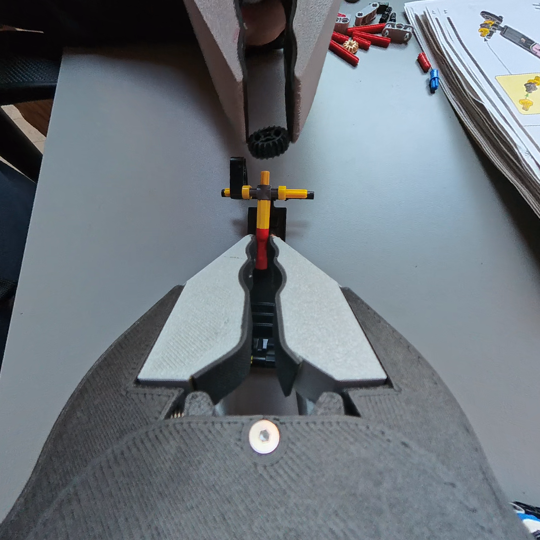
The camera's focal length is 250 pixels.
Seen from the camera, pixel <335, 183> lies further off than pixel <405, 366> by about 105 mm.
Seen from the camera, pixel <0, 0> lies further off than pixel <265, 233> by about 55 mm.
Seen from the camera, pixel <349, 284> lies further off than pixel <295, 33> by about 48 mm.
The vector from pixel <476, 281> to pixel <349, 284> has a length of 72 mm.
A straight line from pixel <335, 183> to pixel <0, 0> would be 319 mm long.
